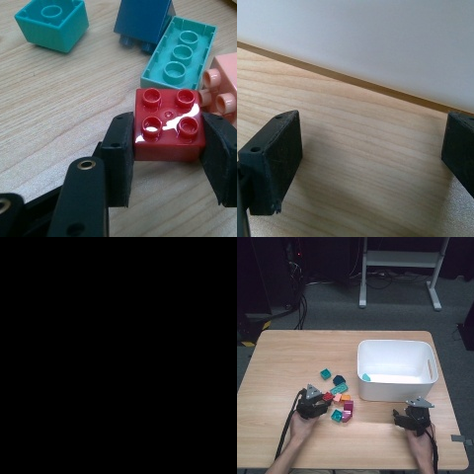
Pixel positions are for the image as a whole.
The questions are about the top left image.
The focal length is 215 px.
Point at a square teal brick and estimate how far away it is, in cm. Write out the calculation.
Location: (51, 23)
Edges: (19, 26), (88, 26)
Apparent span = 88 - 19 = 69 px
Real span ~ 4.3 cm
Depth = focal length * real span / apparent span = 215 * 4.3 / 69 = 13.4 cm
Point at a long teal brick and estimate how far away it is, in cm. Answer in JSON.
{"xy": [179, 59], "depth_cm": 13.1}
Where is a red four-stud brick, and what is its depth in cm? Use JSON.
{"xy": [169, 126], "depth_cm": 8.9}
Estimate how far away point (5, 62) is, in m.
0.141
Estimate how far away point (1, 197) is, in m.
0.053
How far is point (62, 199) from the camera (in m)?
0.051
